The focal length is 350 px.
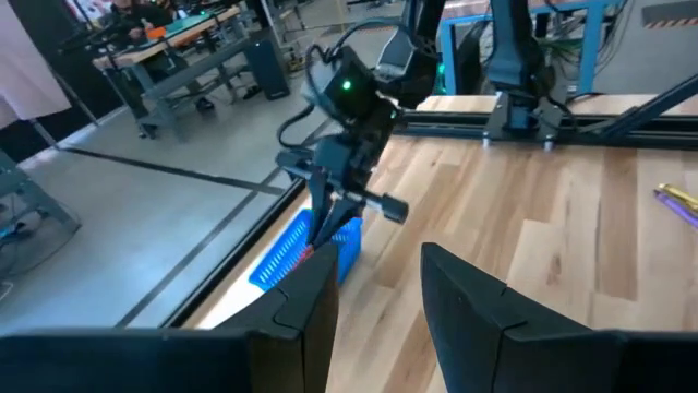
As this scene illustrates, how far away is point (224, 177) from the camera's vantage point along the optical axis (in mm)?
2692

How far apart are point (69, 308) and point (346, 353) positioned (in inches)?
88.67

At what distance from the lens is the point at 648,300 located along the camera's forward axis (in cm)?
38.3

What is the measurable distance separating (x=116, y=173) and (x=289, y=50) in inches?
101.55

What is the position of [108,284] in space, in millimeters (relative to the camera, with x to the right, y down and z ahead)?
(-1420, 497, 2048)

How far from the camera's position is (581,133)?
1.971 feet

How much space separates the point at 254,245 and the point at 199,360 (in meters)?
0.618

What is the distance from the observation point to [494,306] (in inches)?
2.62

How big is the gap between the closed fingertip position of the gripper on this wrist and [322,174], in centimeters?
32.6

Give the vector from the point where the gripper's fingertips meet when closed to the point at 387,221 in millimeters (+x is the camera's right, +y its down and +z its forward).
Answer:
(51, 17, 478)

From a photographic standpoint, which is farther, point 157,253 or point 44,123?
point 44,123

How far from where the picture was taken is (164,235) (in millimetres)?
2293

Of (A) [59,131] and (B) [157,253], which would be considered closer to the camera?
(B) [157,253]

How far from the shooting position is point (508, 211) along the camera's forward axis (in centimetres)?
53.6

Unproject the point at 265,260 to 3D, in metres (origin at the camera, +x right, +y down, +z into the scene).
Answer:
(-0.124, 0.088, 0.512)

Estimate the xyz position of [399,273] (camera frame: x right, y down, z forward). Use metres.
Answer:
(0.069, 0.105, 0.500)

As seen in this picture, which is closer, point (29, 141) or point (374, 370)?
point (374, 370)

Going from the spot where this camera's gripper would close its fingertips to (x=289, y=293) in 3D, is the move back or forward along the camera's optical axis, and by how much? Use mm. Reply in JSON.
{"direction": "back", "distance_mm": 38}

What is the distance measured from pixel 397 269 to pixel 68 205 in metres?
3.547

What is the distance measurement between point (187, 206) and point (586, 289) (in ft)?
8.318

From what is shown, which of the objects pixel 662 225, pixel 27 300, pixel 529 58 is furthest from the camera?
pixel 27 300

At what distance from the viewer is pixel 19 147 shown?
3.942 m

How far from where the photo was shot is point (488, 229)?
520 mm

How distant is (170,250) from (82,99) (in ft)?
11.158

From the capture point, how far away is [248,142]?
10.059ft

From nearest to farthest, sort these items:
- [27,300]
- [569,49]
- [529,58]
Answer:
[529,58] → [27,300] → [569,49]

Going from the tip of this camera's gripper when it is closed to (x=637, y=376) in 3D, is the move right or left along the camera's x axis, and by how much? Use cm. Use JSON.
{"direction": "right", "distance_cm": 2.0}
